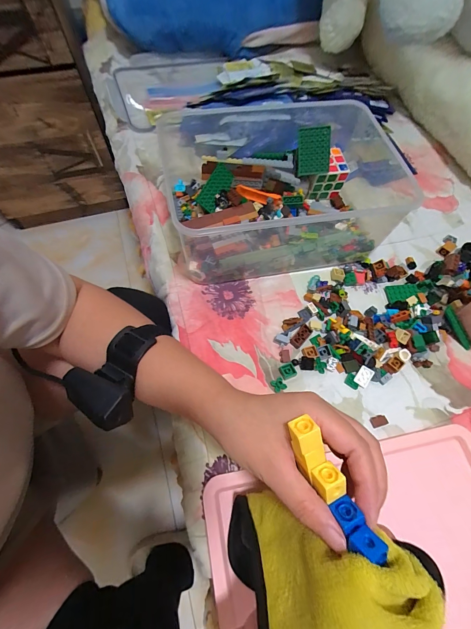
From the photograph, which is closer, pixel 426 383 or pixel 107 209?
pixel 426 383

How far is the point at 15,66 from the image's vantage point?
2.158ft

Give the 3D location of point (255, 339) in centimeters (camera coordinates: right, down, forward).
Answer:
(2.6, 3.3, 37.8)

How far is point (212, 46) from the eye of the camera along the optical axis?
69.5 centimetres

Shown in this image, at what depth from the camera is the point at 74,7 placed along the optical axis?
101.8cm

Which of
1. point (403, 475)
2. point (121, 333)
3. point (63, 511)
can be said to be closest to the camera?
point (121, 333)

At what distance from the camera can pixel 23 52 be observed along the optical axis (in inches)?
25.24

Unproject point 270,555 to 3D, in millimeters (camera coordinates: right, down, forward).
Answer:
(26, 181, 216)

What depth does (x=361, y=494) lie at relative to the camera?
18.0cm

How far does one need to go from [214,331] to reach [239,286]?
0.08 metres

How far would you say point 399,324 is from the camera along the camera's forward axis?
0.39 metres

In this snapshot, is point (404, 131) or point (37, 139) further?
point (37, 139)

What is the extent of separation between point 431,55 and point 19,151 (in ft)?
3.32

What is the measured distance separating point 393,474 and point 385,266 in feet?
0.94

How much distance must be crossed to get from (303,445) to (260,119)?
51.6cm

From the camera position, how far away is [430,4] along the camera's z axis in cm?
44.5

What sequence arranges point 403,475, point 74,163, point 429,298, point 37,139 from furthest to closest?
point 74,163
point 37,139
point 429,298
point 403,475

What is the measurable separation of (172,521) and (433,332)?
67.7cm

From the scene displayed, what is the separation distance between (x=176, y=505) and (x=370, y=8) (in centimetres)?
116.9

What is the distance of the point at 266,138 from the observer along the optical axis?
0.49 metres

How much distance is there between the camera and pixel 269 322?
1.271ft

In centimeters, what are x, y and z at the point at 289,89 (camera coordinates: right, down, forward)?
(11.5, -48.0, 61.4)

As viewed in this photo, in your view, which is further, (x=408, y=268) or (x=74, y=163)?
(x=74, y=163)
